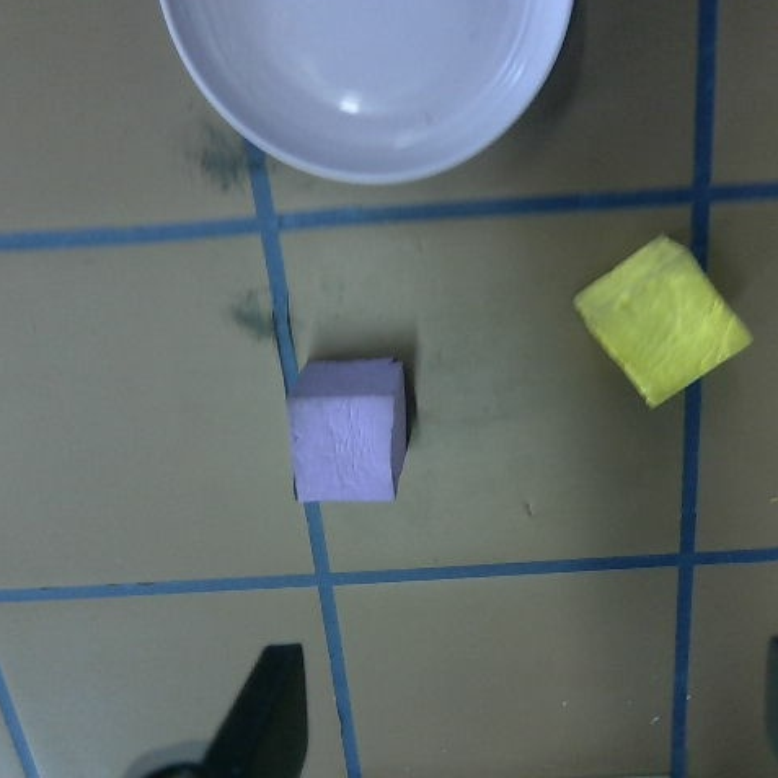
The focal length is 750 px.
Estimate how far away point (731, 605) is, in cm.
50.8
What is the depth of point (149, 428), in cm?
46.1
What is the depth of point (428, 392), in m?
0.454
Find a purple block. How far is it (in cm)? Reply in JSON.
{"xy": [344, 403], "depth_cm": 39.3}
